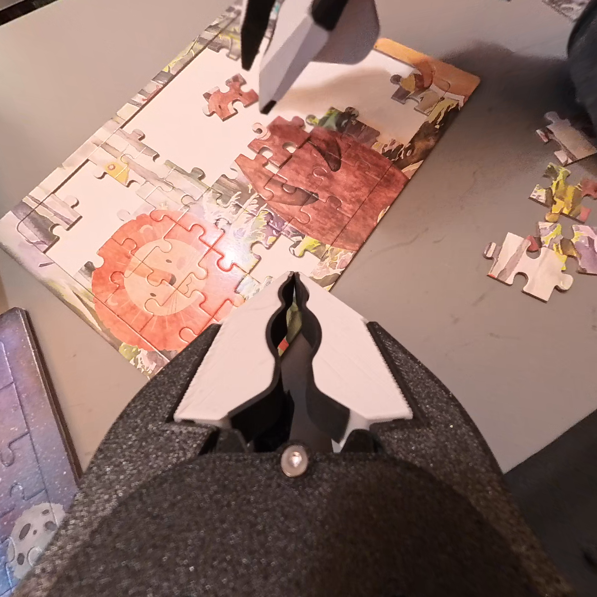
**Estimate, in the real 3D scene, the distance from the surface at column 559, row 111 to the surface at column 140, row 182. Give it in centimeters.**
29.9

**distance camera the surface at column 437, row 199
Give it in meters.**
0.164

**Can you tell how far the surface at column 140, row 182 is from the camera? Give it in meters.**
0.179

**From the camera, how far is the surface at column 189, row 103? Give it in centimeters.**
19.6

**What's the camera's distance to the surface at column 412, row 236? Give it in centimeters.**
15.9

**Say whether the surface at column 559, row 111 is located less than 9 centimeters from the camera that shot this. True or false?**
false

